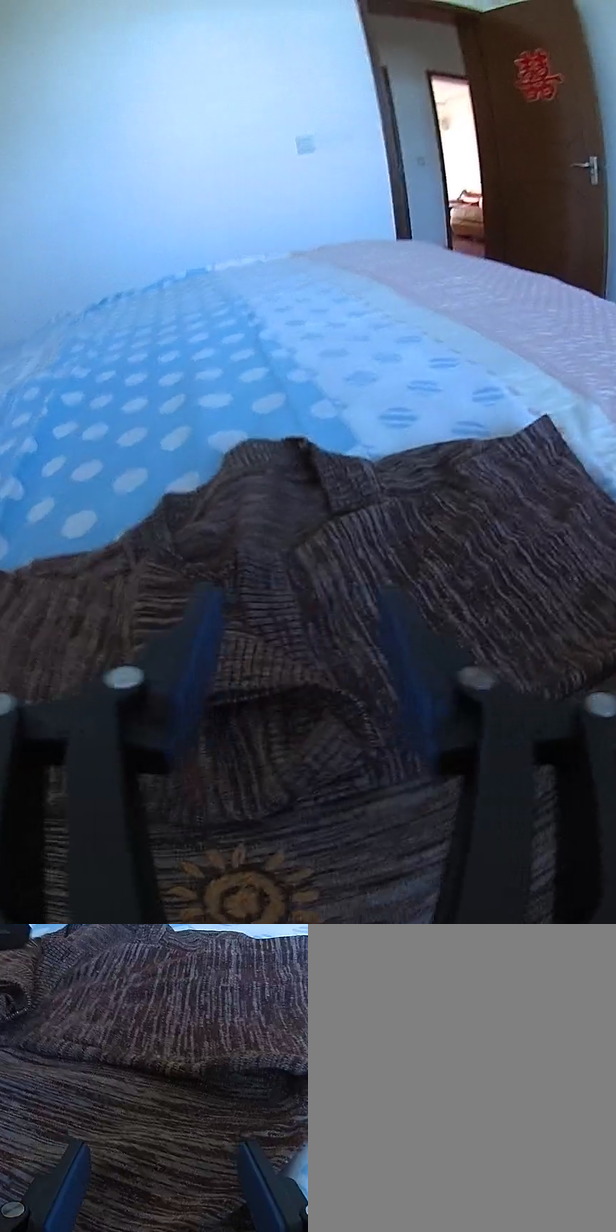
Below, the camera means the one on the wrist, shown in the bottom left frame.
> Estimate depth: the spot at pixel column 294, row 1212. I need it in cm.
approx. 7.3 cm
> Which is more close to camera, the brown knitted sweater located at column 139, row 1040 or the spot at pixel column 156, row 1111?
the spot at pixel column 156, row 1111
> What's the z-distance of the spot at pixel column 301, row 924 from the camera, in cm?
approx. 30.8 cm
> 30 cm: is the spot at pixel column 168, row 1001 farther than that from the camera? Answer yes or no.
no
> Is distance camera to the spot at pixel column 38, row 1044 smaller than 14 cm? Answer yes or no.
no
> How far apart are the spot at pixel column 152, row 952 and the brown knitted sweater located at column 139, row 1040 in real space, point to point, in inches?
approx. 4.4 in
